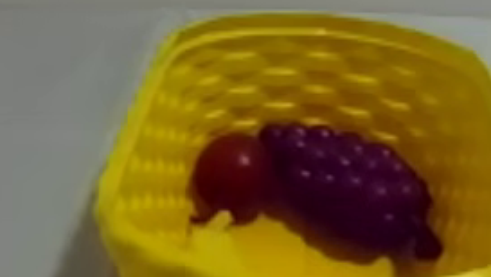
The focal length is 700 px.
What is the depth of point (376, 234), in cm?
39.5
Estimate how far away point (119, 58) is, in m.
0.618
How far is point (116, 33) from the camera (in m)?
0.663
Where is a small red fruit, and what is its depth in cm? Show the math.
Location: (231, 171)
Opposite edges: (229, 134), (229, 211)
Size in pixels = 211 - 134 = 77 px
Real size ~ 4.6 cm
Depth = focal length * real size / size in pixels = 700 * 4.6 / 77 = 41.8 cm
